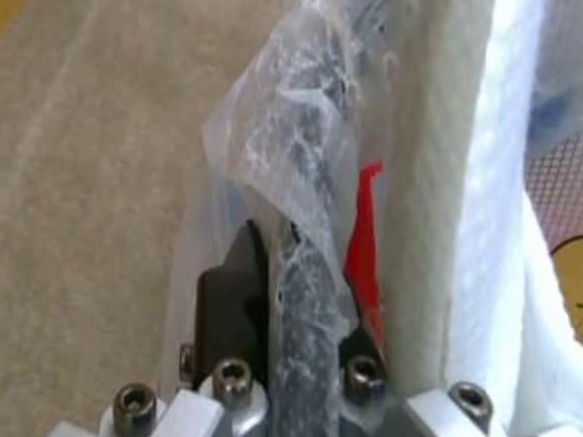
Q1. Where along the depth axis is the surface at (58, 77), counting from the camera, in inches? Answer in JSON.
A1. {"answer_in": 23.9}

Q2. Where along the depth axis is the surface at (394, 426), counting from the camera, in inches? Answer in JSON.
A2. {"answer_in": 3.8}

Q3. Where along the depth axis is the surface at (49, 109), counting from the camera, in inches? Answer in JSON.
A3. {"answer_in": 22.8}

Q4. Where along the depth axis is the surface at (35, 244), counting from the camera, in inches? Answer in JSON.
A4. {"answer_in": 19.4}

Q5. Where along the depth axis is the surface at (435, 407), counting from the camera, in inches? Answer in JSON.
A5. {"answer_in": 3.6}

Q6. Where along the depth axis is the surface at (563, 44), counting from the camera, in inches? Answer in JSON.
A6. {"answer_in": 7.3}

